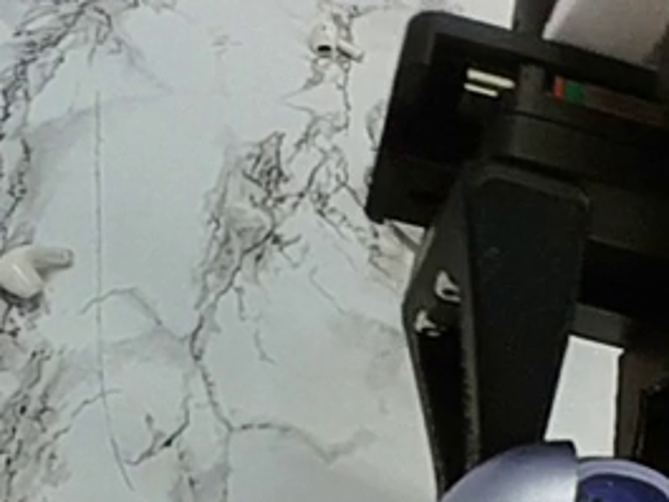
- farther from viewpoint pixel <215, 210> vs pixel <521, 425>: pixel <215, 210>
- pixel <344, 155> depth from viewpoint: 405 mm
- pixel <18, 498> distance to camera: 242 mm
- depth difference (pixel <344, 339> farther than pixel <576, 248>): 202 mm
- pixel <331, 200> range from camera: 380 mm
- range pixel <576, 248> to pixel <521, 425>: 29 mm
